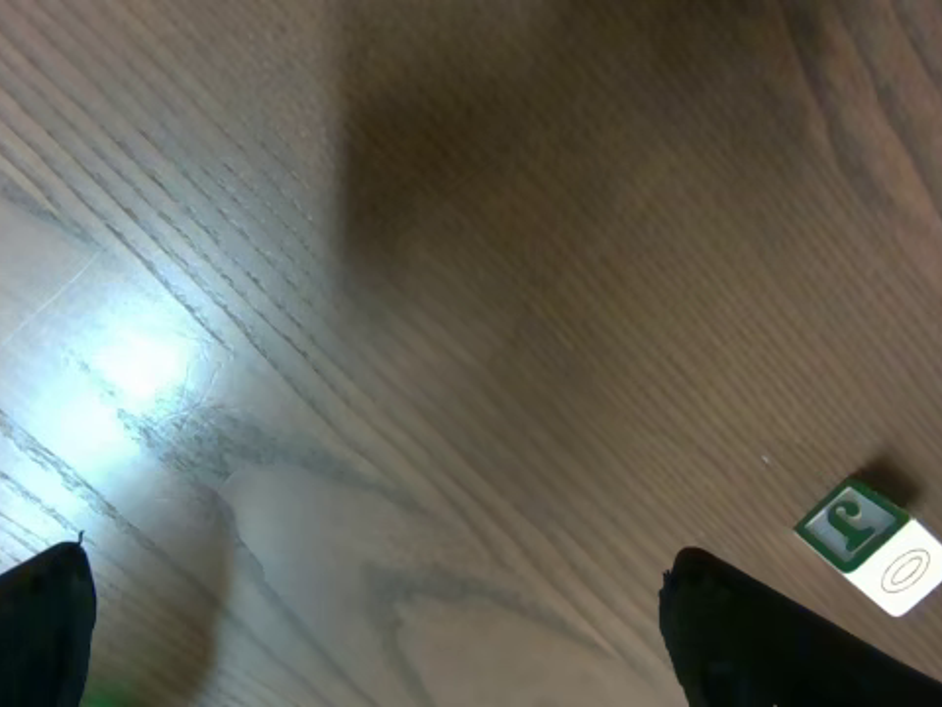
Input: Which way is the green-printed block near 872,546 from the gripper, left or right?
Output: right
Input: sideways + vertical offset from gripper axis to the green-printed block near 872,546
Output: 0.176m right; 0.088m down
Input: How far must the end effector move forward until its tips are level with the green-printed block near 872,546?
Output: approximately 0.101m
